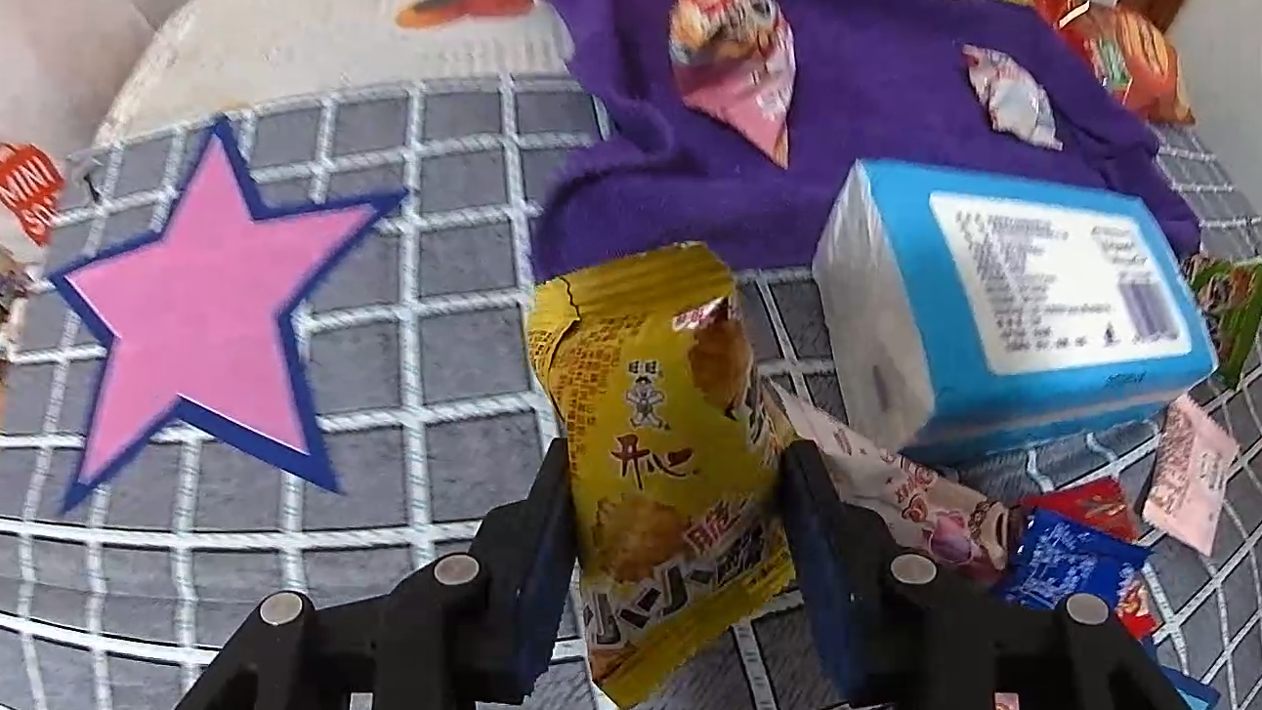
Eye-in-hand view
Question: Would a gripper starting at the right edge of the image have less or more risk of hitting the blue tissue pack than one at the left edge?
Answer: More

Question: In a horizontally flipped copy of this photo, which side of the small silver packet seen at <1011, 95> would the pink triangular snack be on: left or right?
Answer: Right

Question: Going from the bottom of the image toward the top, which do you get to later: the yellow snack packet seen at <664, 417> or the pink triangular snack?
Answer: The pink triangular snack

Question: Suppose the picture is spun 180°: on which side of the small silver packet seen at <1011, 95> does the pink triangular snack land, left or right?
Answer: Right

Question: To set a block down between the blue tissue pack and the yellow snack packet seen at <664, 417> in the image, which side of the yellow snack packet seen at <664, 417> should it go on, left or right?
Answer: Right

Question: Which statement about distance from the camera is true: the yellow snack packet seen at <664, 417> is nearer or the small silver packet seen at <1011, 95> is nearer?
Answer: The yellow snack packet is nearer

